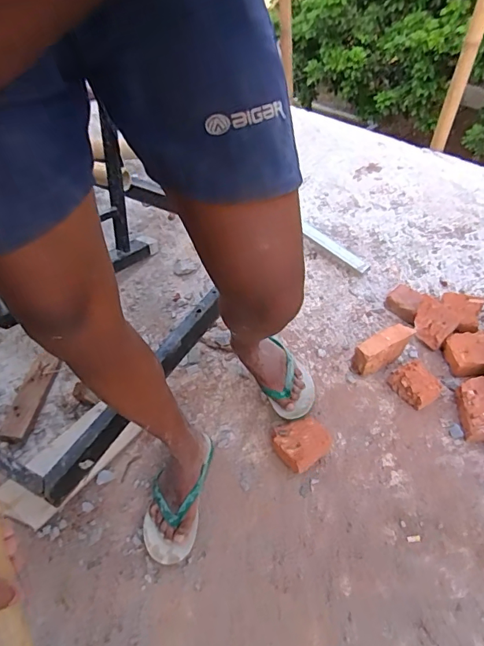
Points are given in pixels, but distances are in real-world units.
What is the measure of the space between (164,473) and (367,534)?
0.436 metres

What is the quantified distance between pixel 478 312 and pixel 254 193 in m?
0.968

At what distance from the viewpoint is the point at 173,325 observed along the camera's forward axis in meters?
1.266

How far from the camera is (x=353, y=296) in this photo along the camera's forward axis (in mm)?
1289

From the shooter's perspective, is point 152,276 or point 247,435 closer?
point 247,435

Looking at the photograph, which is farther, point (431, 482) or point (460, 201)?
point (460, 201)

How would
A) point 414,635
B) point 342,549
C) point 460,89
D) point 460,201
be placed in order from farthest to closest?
point 460,89 → point 460,201 → point 342,549 → point 414,635

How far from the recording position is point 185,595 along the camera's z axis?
0.798m

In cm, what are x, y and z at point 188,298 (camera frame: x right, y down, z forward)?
(-14.8, -6.7, 132.3)

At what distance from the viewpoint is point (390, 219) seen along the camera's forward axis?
1527 millimetres

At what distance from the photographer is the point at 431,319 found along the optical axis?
3.672ft

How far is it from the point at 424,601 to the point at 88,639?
0.608m

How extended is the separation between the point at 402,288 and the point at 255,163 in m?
0.922

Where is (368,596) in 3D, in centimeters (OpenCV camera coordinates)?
(23.6, 50.7, 76.2)

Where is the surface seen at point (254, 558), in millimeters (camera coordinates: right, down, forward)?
(28, 465, 835)

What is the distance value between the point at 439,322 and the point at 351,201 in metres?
0.674

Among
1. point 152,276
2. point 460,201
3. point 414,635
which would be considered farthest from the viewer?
point 460,201

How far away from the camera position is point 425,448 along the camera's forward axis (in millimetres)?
945

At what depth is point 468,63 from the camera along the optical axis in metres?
2.081

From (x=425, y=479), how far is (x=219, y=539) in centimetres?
45.3

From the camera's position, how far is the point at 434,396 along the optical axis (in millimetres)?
998

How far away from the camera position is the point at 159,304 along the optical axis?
132.3cm
